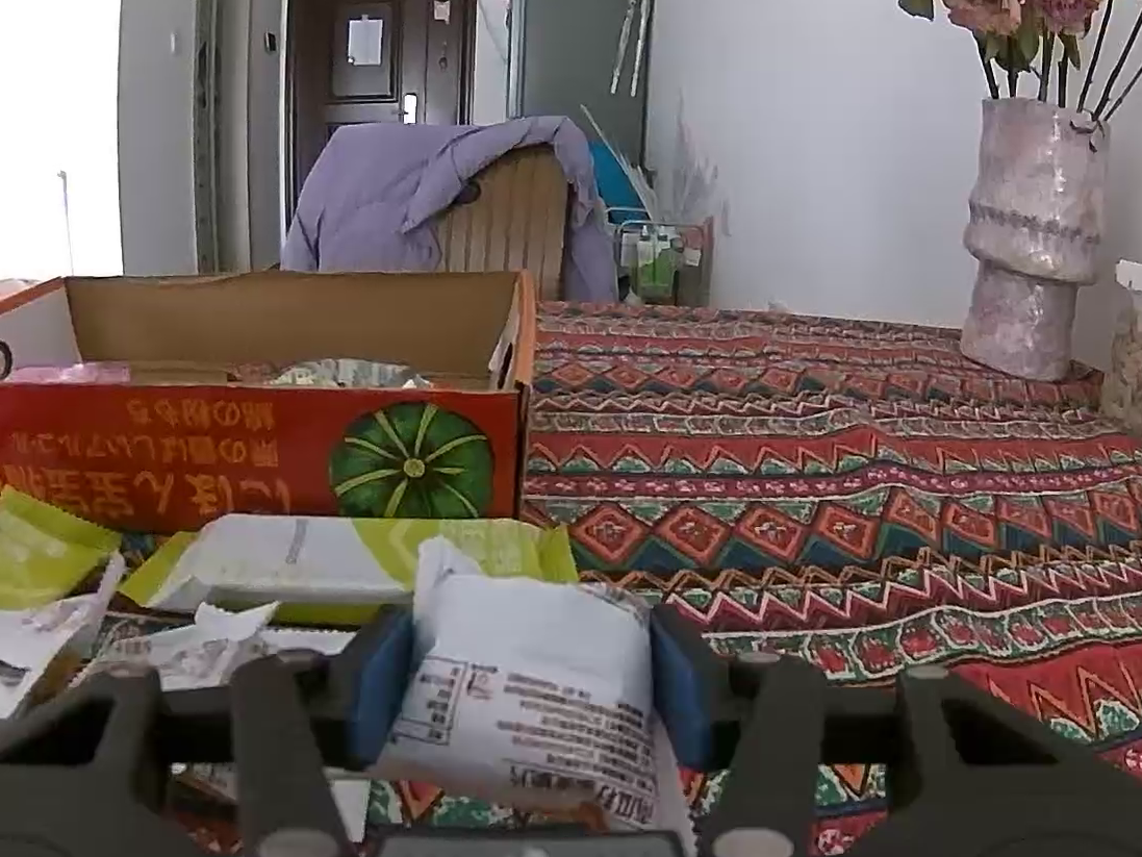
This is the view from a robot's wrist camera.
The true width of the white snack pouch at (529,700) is 0.036 m.
